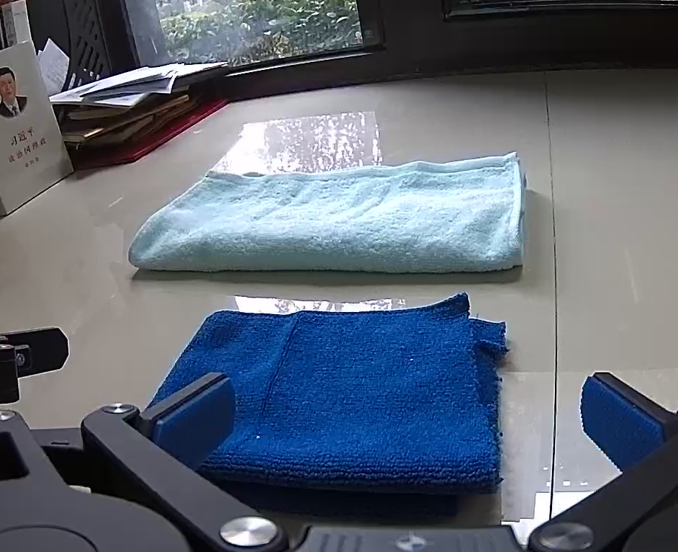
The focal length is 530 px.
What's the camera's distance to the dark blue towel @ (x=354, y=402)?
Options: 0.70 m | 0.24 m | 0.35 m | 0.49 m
0.24 m

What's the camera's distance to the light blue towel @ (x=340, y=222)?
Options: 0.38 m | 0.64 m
0.38 m

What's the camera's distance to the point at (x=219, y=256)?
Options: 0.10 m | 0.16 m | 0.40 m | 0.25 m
0.40 m

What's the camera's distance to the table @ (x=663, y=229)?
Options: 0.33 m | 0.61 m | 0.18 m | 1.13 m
0.33 m

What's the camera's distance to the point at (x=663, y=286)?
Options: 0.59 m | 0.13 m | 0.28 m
0.28 m

